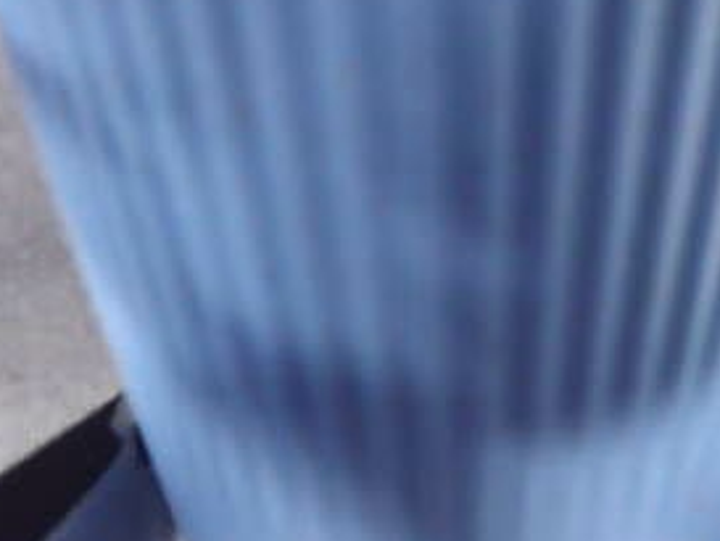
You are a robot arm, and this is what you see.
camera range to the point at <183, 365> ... 8.7 centimeters
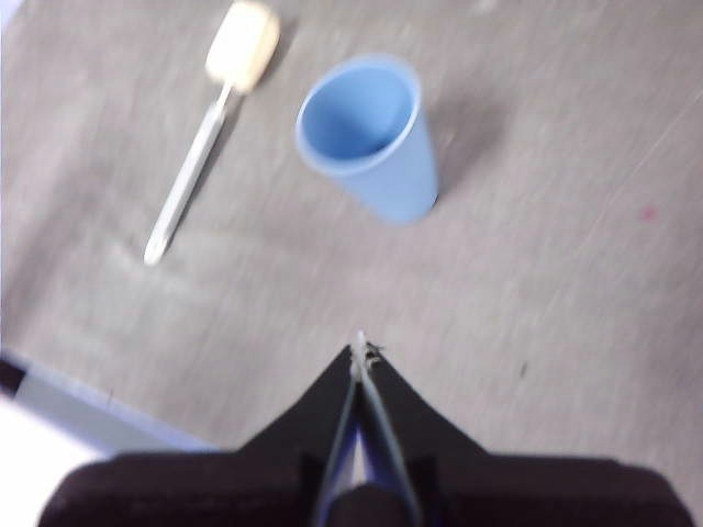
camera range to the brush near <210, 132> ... 49.9 centimeters
